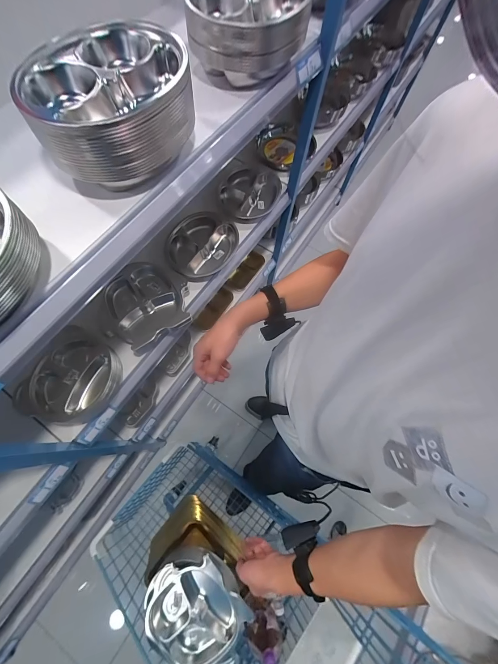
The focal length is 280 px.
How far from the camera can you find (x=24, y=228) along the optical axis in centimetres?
30.6

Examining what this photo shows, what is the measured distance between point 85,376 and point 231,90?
640 millimetres

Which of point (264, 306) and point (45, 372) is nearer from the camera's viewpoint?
point (264, 306)

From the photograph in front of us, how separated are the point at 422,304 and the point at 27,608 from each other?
1687 mm

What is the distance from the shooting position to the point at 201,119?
1.560 ft

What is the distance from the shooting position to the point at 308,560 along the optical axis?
18.82 inches

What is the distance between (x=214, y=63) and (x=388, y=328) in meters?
0.542

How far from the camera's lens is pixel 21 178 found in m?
0.468

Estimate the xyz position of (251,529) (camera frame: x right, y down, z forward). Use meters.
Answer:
(0.005, 0.665, 0.936)

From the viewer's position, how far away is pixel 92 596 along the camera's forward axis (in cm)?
124.3

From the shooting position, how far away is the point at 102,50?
38.0 cm

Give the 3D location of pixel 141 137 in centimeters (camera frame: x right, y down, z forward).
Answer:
(-13.6, -24.4, 34.1)

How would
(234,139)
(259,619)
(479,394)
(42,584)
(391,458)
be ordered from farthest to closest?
(42,584)
(259,619)
(234,139)
(391,458)
(479,394)

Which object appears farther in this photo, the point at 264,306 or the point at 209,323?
the point at 209,323

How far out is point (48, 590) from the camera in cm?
114.1

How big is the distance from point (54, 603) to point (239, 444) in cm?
101.8

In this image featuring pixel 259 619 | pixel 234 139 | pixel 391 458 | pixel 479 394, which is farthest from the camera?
pixel 259 619

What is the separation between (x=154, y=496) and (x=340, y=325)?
916 millimetres

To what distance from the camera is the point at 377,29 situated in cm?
111.5

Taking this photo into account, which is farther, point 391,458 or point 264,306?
point 264,306

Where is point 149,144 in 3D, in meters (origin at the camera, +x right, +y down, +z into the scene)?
(-0.131, -0.245, 0.355)

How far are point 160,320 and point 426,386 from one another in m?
0.758

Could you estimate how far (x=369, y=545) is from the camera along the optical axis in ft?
1.337
